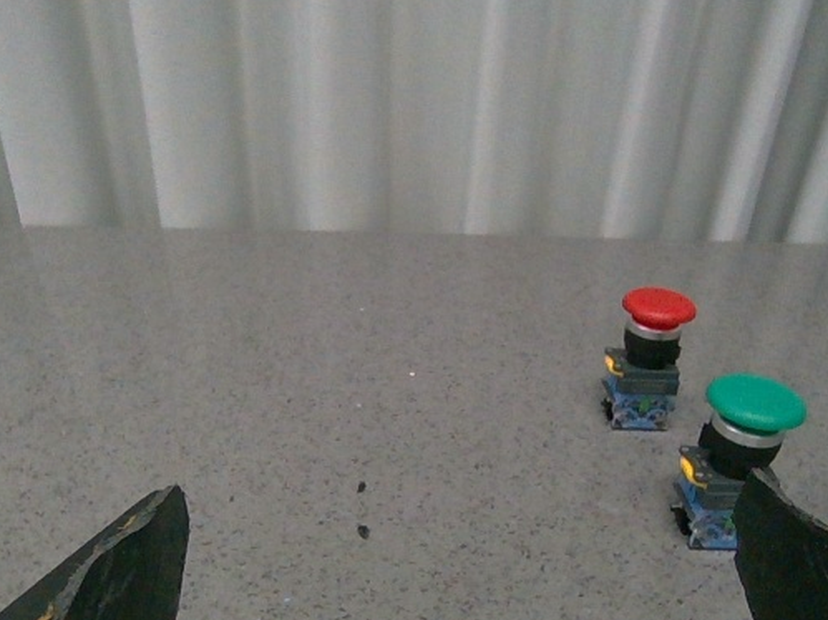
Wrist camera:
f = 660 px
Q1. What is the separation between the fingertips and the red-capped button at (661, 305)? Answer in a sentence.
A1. From the end effector fingertips to the red-capped button at (661, 305) it is 29.0 cm.

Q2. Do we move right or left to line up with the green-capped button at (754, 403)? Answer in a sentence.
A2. To reach the green-capped button at (754, 403), the hand has to go right.

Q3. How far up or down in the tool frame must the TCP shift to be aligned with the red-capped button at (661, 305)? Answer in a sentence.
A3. In the gripper frame, the vertical correction needed to align with the red-capped button at (661, 305) is 8.1 cm down.

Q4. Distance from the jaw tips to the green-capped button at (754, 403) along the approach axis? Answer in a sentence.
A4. Measured along the approach axis, the fingertips are short of the green-capped button at (754, 403) by 14.9 cm.

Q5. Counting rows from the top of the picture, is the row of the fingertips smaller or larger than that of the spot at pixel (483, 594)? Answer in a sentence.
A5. The row number is smaller for the fingertips.

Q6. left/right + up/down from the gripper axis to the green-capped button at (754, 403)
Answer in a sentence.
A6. The alignment correction needed for the green-capped button at (754, 403) in the tool frame is 14.2 cm to the right and 8.1 cm down.

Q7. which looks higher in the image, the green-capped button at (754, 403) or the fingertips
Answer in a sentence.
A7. The green-capped button at (754, 403) is higher in the image.

